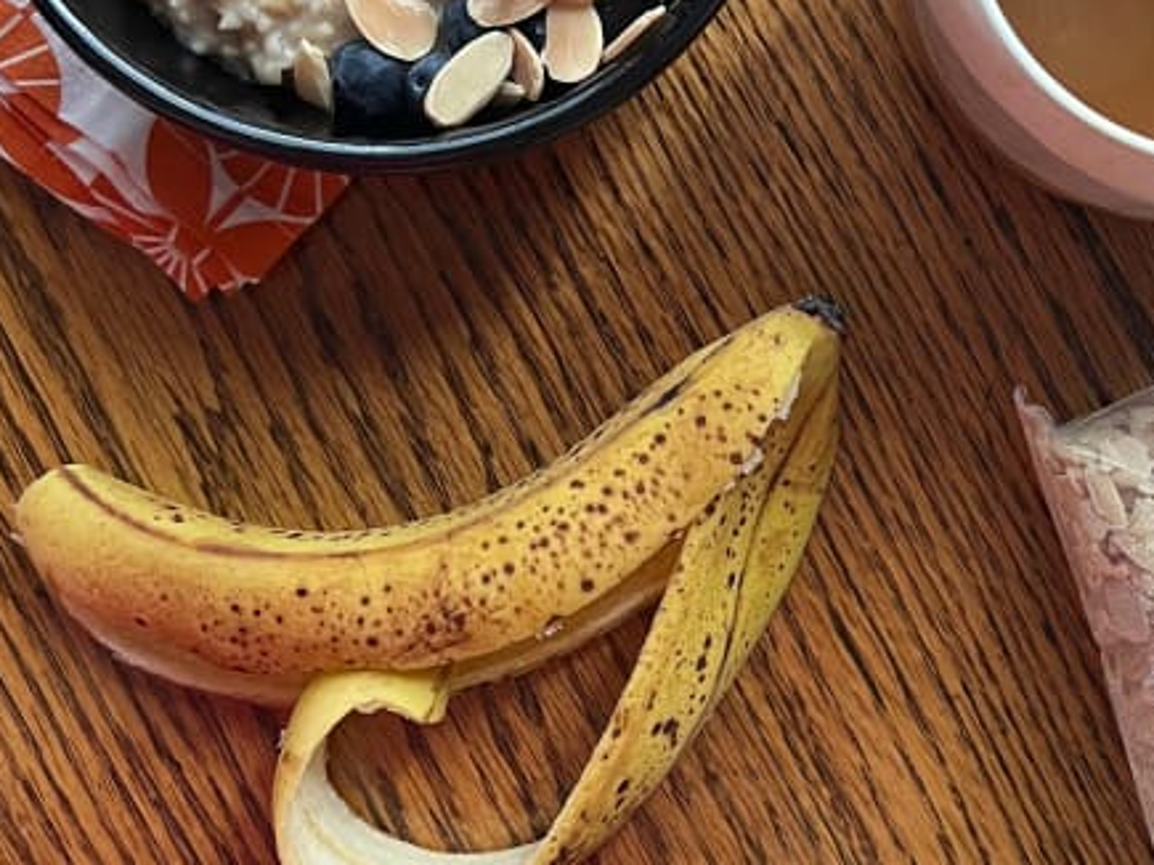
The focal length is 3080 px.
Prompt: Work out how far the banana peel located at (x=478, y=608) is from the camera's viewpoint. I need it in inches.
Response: 21.7 in

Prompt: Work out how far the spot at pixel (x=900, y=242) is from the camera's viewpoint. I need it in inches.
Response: 23.1 in

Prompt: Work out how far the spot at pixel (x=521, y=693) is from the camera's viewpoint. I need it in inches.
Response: 23.1 in

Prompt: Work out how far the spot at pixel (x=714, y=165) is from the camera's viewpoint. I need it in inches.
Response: 23.0 in

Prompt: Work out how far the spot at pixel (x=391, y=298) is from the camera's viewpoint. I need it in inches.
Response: 23.0 in

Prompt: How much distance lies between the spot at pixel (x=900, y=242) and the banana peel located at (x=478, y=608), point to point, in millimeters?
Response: 107 mm

